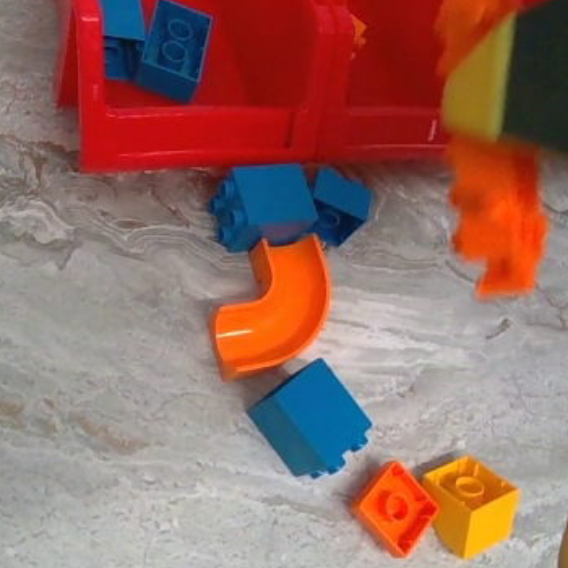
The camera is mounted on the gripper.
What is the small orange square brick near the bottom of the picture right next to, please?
A yellow brick
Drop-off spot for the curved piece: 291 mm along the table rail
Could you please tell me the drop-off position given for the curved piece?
The drop-off position given for the curved piece is 291 mm along the table rail.
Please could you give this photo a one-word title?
Bricks
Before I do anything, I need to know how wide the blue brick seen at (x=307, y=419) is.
Around 1.7 in
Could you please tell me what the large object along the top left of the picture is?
It is a red plastic bin with some toy bricks inside.
